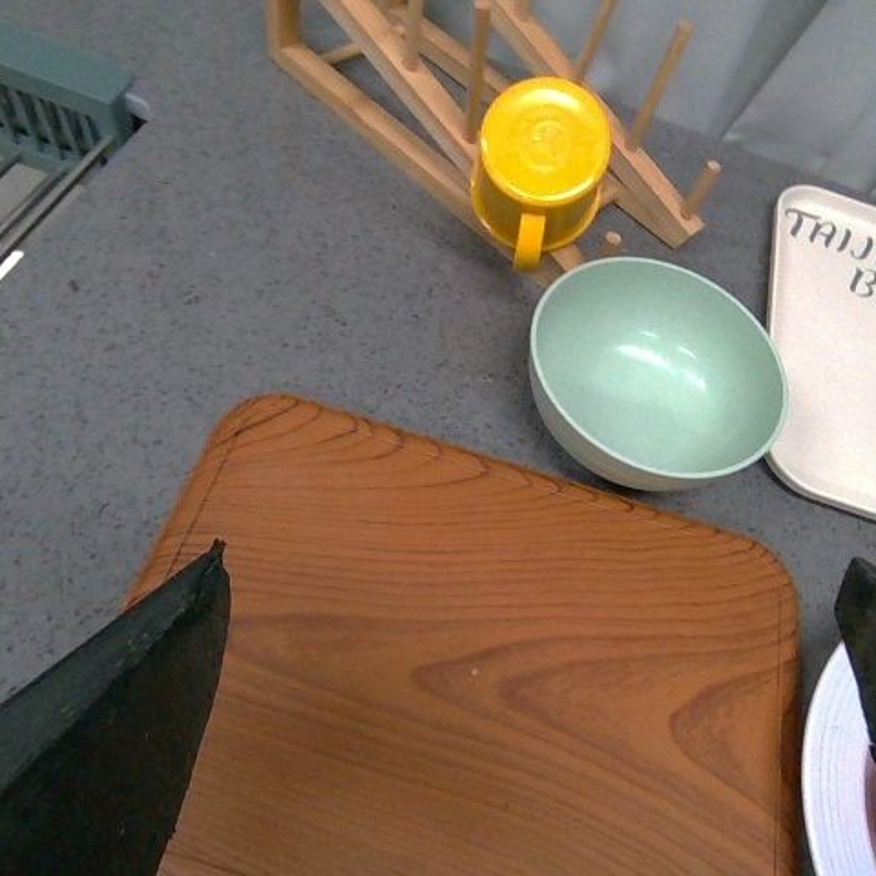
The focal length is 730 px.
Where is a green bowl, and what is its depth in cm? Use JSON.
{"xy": [659, 371], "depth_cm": 42.2}
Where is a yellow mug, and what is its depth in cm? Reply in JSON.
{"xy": [542, 161], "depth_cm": 36.3}
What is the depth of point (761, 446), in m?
0.351
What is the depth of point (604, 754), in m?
0.311
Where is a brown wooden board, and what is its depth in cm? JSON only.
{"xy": [480, 730], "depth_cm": 30.7}
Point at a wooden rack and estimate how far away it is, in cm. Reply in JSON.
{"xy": [409, 83], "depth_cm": 43.6}
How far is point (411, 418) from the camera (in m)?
0.392
